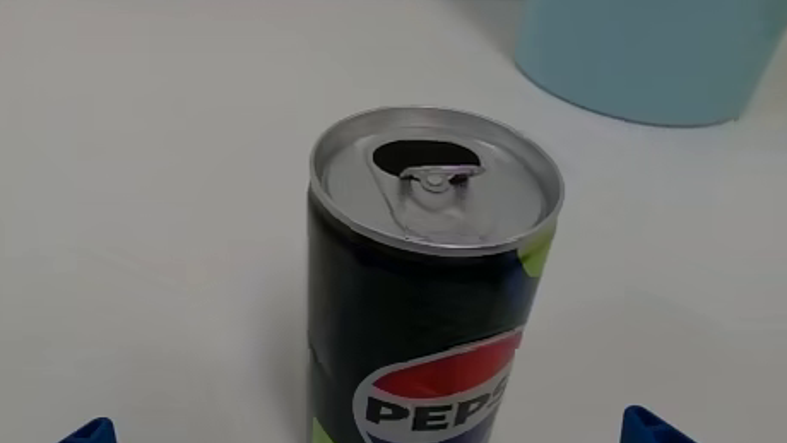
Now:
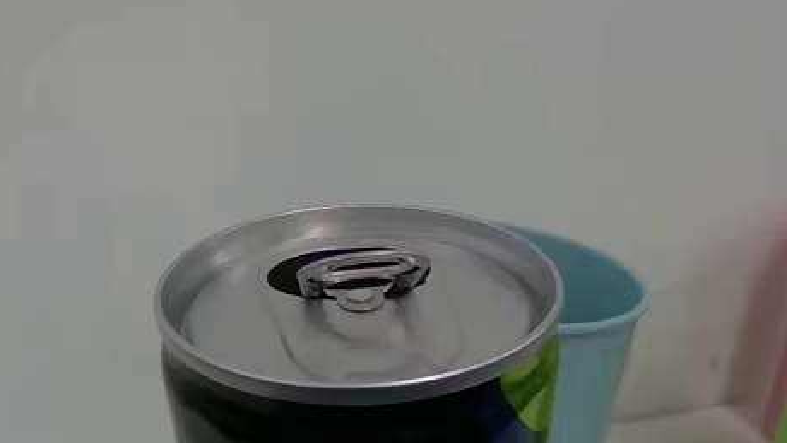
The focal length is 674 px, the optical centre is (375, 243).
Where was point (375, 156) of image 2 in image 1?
out of view
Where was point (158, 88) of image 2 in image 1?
out of view
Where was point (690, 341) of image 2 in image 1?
out of view
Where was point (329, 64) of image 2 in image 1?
out of view
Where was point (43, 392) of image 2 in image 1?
out of view
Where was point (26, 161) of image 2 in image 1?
out of view
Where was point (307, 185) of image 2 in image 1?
out of view
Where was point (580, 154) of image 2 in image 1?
out of view
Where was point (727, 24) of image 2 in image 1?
out of view
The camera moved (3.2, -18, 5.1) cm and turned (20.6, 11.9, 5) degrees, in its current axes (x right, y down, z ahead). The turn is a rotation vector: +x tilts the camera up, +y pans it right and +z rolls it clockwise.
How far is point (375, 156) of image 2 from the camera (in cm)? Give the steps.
Match in image 1: out of view, so can't triangulate
Depth ≈ 45.7 cm
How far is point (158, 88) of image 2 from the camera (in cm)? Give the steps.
Match in image 1: out of view, so can't triangulate
Depth ≈ 39.7 cm
